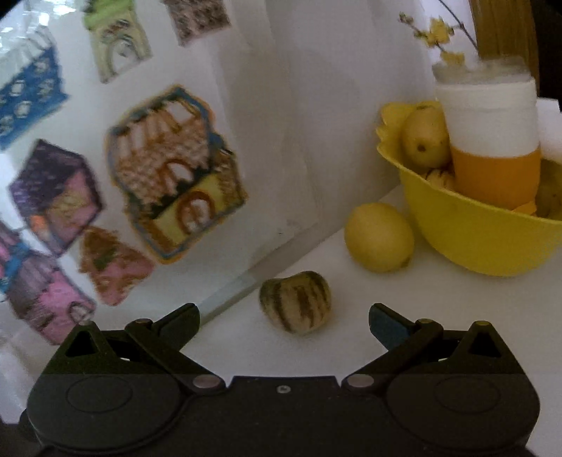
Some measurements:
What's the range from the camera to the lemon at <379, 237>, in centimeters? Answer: I'd estimate 18.8 centimeters.
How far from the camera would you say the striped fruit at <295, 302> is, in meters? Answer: Roughly 0.173 meters.
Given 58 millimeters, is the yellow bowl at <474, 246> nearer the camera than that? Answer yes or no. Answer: no
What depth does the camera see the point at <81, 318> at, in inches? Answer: Approximately 5.9 inches.
